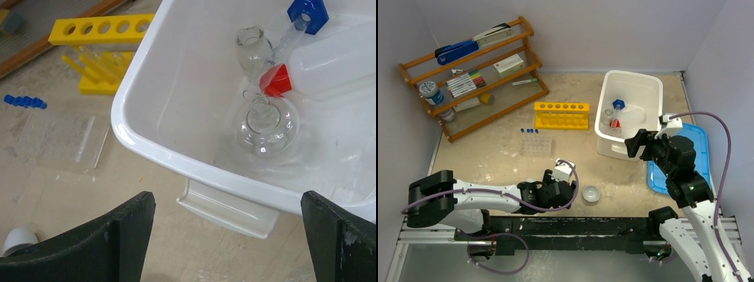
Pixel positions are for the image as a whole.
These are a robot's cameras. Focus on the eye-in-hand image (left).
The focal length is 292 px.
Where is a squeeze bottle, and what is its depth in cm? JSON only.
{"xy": [337, 57], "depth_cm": 33.8}
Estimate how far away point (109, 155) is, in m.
0.449
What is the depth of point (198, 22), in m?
0.292
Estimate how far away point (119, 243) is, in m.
0.102
